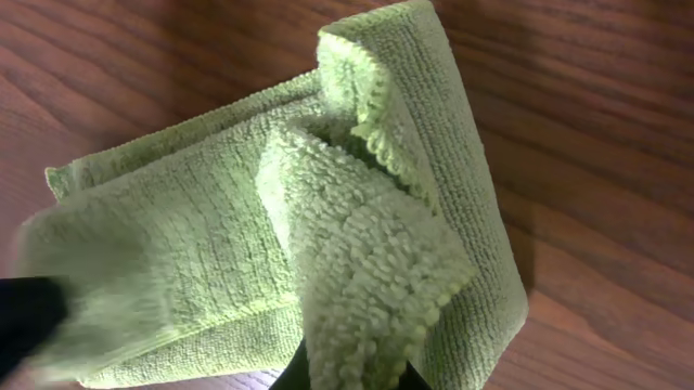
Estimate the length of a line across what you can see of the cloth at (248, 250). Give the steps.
Real span: about 16.3 cm
Endpoints: (69, 302), (490, 181)
Span in the image = sqrt((490 - 69)^2 + (302 - 181)^2) = 438 px
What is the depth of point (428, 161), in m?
0.112
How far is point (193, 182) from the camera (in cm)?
13.6
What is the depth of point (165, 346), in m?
0.141
